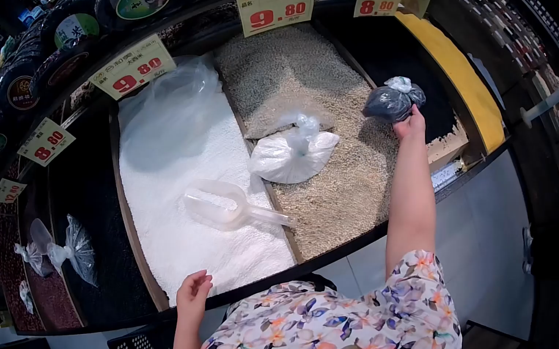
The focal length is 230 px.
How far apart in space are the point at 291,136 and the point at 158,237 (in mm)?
429

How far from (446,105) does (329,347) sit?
89.6cm

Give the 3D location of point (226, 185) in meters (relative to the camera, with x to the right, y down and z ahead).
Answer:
(-0.138, 0.028, 0.577)

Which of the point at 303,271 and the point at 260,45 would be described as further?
the point at 260,45

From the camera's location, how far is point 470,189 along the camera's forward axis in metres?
1.227

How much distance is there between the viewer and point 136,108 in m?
0.639

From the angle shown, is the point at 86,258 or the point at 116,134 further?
the point at 116,134

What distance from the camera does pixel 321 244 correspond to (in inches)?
21.23

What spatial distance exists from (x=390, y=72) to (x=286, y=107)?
1.457 feet

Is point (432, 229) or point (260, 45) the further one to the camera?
point (260, 45)

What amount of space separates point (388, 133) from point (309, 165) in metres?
0.283

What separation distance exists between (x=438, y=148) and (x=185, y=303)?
0.848 metres

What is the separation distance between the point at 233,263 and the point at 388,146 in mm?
524

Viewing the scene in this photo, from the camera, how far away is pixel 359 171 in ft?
1.849

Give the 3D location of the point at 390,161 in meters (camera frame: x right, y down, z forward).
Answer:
(0.308, -0.043, 0.573)

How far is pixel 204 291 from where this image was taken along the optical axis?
37.3cm

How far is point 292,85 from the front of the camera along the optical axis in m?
0.601

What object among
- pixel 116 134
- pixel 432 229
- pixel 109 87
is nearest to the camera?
pixel 432 229

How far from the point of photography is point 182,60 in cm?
51.3

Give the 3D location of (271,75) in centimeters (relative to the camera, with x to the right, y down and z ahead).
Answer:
(-2.0, -28.0, 59.0)

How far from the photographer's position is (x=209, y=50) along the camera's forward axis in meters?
0.670

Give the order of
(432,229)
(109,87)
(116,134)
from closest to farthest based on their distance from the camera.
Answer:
(432,229)
(109,87)
(116,134)

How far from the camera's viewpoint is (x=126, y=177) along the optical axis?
56.4 cm
